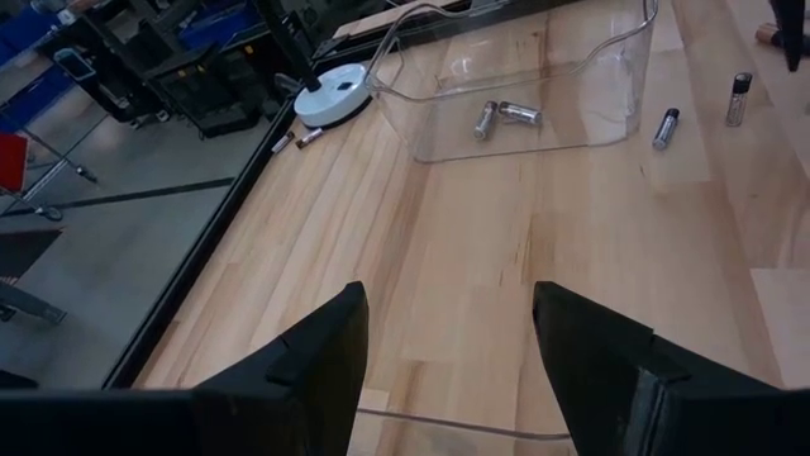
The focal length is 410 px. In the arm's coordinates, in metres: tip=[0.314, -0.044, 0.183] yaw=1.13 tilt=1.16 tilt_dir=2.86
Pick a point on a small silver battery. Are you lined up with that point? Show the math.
Small silver battery: at (513, 112)
Spot straight below the gripper: below the picture
Error right in the picture ≈ 0.048 m
Error up in the picture ≈ 0.273 m
Picture right, in the arm's axes = (cos(yaw), sin(yaw)) = (cos(1.13), sin(1.13)) = (0.427, 0.904)
Picture up, in the arm's axes = (-sin(yaw), cos(yaw)) = (-0.904, 0.427)
Move = error right × picture right + error up × picture up = 0.048 × (0.427, 0.904) + 0.273 × (-0.904, 0.427) = (-0.226, 0.160) m
Goal = tip + move = (0.314, -0.044) + (-0.226, 0.160) = (0.088, 0.116) m
Distance to move = √((-0.226)² + 0.160²) = 0.277 m
Lined up (within 0.02 m)? 0.277 ≥ 0.02, so no
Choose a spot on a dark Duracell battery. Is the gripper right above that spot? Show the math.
Dark Duracell battery: at (743, 77)
Spot straight below the gripper: below the picture
Error right in the picture ≈ 0.213 m
Error up in the picture ≈ 0.234 m
Picture right, in the arm's axes = (cos(yaw), sin(yaw)) = (cos(1.13), sin(1.13)) = (0.427, 0.904)
Picture up, in the arm's axes = (-sin(yaw), cos(yaw)) = (-0.904, 0.427)
Move = error right × picture right + error up × picture up = 0.213 × (0.427, 0.904) + 0.234 × (-0.904, 0.427) = (-0.121, 0.292) m
Goal = tip + move = (0.314, -0.044) + (-0.121, 0.292) = (0.193, 0.248) m
Distance to move = √((-0.121)² + 0.292²) = 0.316 m
Lined up (within 0.02 m)? 0.316 ≥ 0.02, so no
